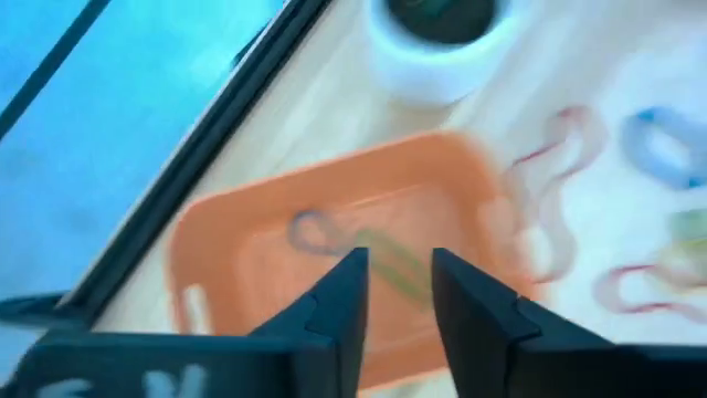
Looking at this photo, what's the depth of the surface at x=255, y=189 (meters)?
Answer:
0.219 m
Can you tell how far the surface at x=193, y=218 is from the camera (meters)?
Answer:
0.220 m
Camera-to-surface at x=4, y=251 range (meters)?
Answer:
1.077 m
